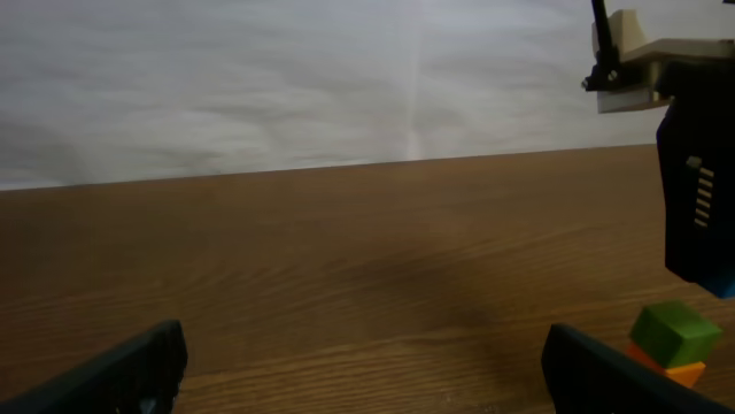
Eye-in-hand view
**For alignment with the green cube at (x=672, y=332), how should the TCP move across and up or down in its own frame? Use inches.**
Move 7 in right and 3 in down.

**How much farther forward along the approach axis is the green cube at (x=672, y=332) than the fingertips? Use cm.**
10 cm from the fingertips.

